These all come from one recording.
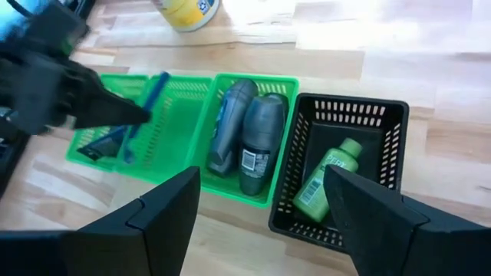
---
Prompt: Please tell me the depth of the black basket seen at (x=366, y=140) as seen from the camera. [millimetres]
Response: 294

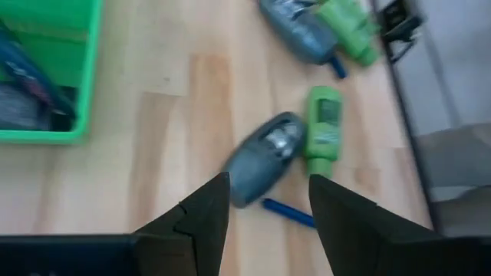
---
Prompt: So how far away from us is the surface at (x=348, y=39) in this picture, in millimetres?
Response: 310

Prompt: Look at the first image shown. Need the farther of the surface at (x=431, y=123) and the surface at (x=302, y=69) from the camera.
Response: surface at (x=302, y=69)

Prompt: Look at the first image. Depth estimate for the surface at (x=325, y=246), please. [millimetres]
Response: 229

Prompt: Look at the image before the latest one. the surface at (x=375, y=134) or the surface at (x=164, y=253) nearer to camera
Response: surface at (x=164, y=253)

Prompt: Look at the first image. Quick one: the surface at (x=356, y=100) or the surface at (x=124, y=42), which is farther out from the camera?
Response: surface at (x=124, y=42)

